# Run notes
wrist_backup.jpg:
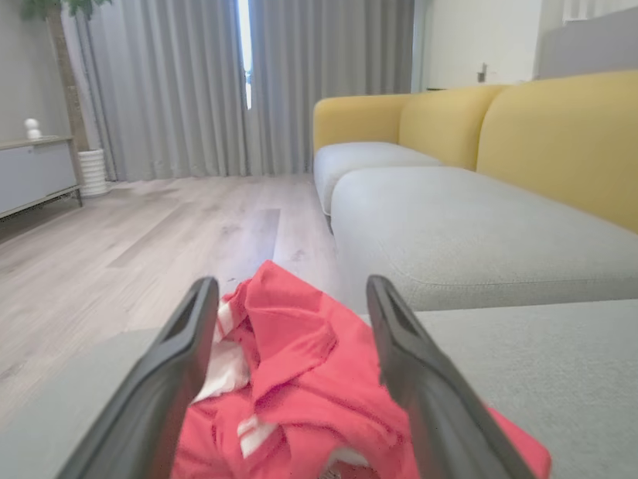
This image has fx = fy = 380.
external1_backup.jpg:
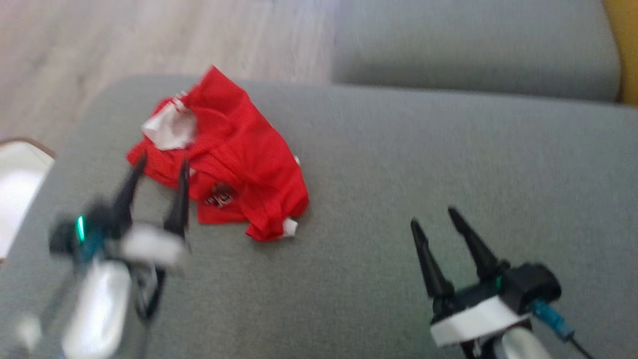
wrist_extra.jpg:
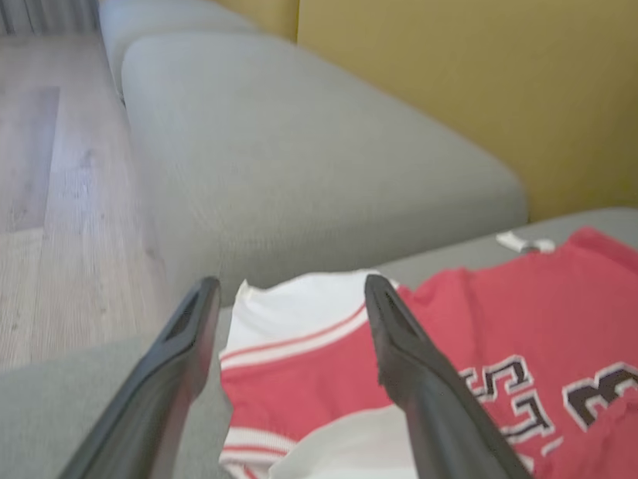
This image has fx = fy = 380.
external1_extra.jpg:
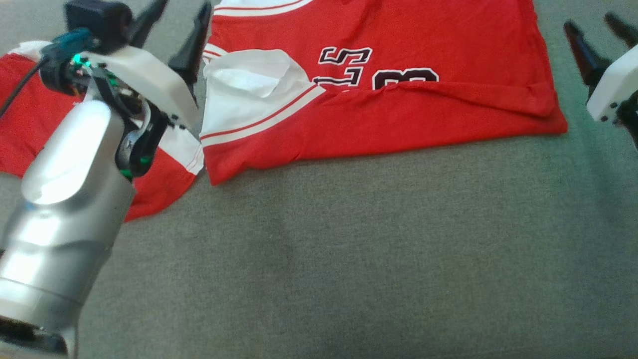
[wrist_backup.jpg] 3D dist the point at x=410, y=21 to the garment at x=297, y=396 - 12.4 ft.
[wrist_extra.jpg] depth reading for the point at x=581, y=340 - 1.0 ft.
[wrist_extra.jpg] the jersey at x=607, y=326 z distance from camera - 1.1 ft.
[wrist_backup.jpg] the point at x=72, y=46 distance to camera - 10.1 ft.
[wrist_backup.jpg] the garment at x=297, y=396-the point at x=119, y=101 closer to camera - The garment at x=297, y=396.
